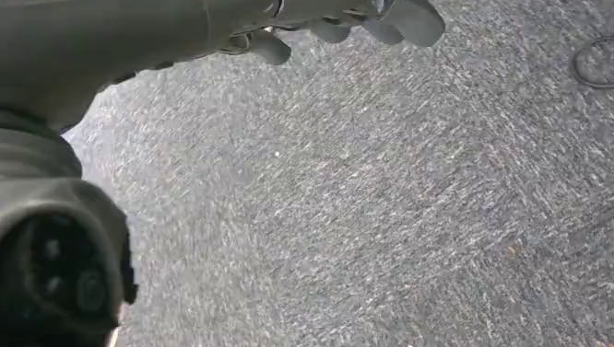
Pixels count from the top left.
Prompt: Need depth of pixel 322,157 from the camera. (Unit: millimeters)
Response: In this image, the depth of pixel 322,157 is roughly 688 millimeters.

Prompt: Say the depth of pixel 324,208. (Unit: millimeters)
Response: Looking through the camera, pixel 324,208 is about 665 millimeters away.

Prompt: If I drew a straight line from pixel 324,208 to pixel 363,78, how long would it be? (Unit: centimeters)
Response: The direct distance between pixel 324,208 and pixel 363,78 works out to 23.0 centimeters.

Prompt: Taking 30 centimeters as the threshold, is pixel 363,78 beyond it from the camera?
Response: Yes.

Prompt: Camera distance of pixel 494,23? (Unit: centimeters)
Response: Pixel 494,23 is at a depth of 54.1 centimeters.

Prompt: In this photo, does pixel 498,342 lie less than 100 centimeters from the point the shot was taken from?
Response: Yes.

